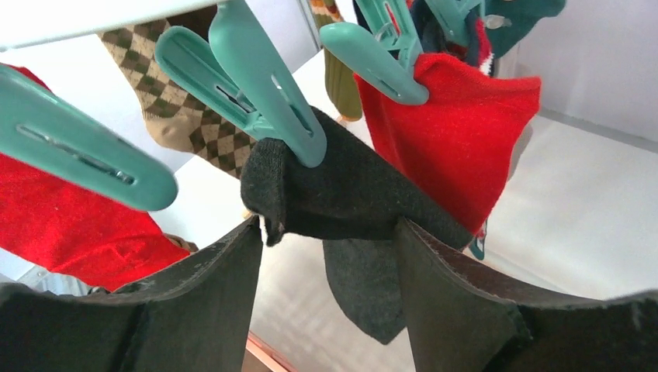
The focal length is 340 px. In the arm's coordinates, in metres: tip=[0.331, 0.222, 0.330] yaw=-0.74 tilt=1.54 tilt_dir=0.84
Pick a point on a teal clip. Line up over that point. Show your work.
Teal clip: pixel (264, 85)
Going straight down, the gripper lands at: (328, 223)
Error right in the image ~ 0.007 m (measured parallel to the ground, though from here the point appears left of the landing spot)
Error up in the image ~ 0.003 m
Image right, in the arm's axes = (cos(yaw), sin(yaw)) = (cos(-0.74), sin(-0.74)) = (0.738, -0.674)
Image up, in the arm's axes = (-sin(yaw), cos(yaw)) = (0.674, 0.738)
Move = error right * image right + error up * image up = 0.007 * (0.738, -0.674) + 0.003 * (0.674, 0.738) = (0.007, -0.003) m
Goal = tip + move = (0.331, 0.222) + (0.007, -0.003) = (0.338, 0.219) m
Length of the move = sqrt(0.007**2 + (-0.003)**2) = 0.008 m
Already lined up (within 0.02 m)? 0.008 < 0.02, so yes
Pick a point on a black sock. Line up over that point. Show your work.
Black sock: pixel (349, 194)
Going straight down, the gripper lands at: (328, 223)
Error right in the image ~ 0.015 m
Error up in the image ~ -0.002 m
Image right, in the arm's axes = (cos(yaw), sin(yaw)) = (cos(-0.74), sin(-0.74)) = (0.738, -0.674)
Image up, in the arm's axes = (-sin(yaw), cos(yaw)) = (0.674, 0.738)
Move = error right * image right + error up * image up = 0.015 * (0.738, -0.674) + (-0.002) * (0.674, 0.738) = (0.010, -0.012) m
Goal = tip + move = (0.331, 0.222) + (0.010, -0.012) = (0.341, 0.210) m
Length of the move = sqrt(0.010**2 + (-0.012)**2) = 0.016 m
Already lined up (within 0.02 m)? 0.016 < 0.02, so yes
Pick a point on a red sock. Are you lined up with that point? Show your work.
Red sock: pixel (458, 139)
Going straight down, the gripper lands at: (328, 223)
Error right in the image ~ 0.061 m
Error up in the image ~ 0.022 m
Image right, in the arm's axes = (cos(yaw), sin(yaw)) = (cos(-0.74), sin(-0.74)) = (0.738, -0.674)
Image up, in the arm's axes = (-sin(yaw), cos(yaw)) = (0.674, 0.738)
Move = error right * image right + error up * image up = 0.061 * (0.738, -0.674) + 0.022 * (0.674, 0.738) = (0.060, -0.025) m
Goal = tip + move = (0.331, 0.222) + (0.060, -0.025) = (0.391, 0.197) m
Length of the move = sqrt(0.060**2 + (-0.025)**2) = 0.065 m
Lined up (within 0.02 m)? 0.065 >= 0.02, so no
